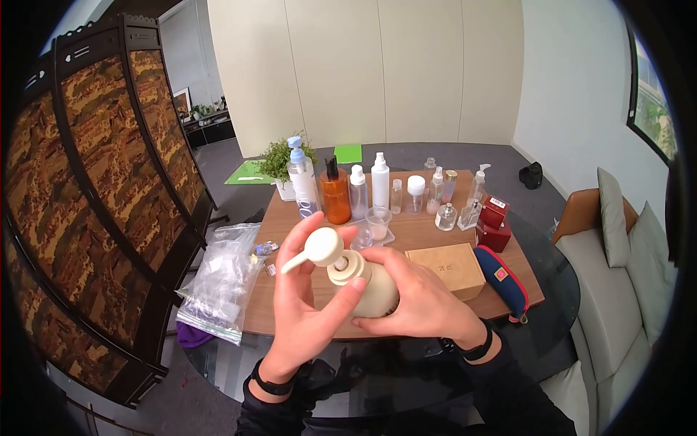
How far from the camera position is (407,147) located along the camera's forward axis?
2250mm

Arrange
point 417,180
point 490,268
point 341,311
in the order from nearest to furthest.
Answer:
point 341,311 → point 490,268 → point 417,180

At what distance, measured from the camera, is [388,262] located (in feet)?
0.680

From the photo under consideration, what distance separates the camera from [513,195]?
1.515 metres

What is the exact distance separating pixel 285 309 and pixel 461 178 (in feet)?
2.498

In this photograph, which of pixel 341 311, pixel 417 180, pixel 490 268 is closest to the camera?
pixel 341 311

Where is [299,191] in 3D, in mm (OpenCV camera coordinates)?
(-113, -47, 561)

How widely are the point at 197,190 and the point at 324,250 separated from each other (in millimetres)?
1709

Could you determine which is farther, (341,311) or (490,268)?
(490,268)

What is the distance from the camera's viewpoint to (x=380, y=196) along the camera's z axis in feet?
1.894

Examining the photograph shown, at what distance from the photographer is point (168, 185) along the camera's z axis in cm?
106.4

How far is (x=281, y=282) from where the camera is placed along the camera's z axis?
173 mm

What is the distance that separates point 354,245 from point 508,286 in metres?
0.381

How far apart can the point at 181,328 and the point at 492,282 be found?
697 millimetres

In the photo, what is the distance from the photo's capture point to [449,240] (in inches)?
20.33

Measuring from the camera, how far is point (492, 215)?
0.431 meters

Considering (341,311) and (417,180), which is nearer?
(341,311)

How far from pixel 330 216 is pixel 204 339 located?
1.517 feet

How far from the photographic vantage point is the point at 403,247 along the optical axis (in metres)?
0.515

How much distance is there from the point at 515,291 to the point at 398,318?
0.337 metres

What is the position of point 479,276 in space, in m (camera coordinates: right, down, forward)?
(0.270, 0.132, 0.371)

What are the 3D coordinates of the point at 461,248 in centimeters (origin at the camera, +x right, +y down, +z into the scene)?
(25.5, 8.3, 43.2)

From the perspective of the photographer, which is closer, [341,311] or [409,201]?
[341,311]
